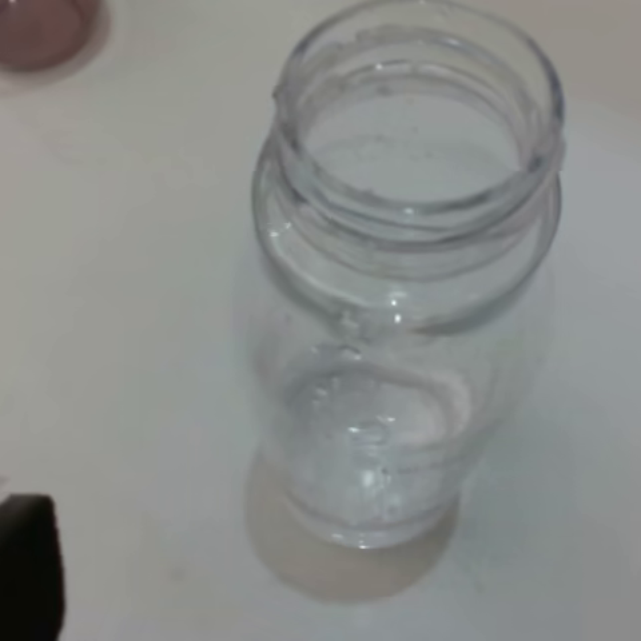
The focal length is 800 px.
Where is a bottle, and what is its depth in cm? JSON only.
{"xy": [347, 354], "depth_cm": 26.6}
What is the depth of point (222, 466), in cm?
24.9
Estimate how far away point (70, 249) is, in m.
0.285
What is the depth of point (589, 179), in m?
0.301
